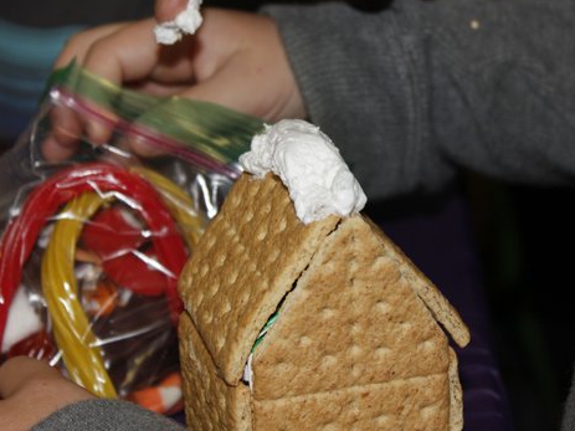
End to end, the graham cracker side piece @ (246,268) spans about 6.5 centimeters.
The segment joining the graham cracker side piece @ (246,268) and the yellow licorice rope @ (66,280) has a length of 11.3 centimeters.
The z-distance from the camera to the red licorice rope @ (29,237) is 58.8 centimeters.
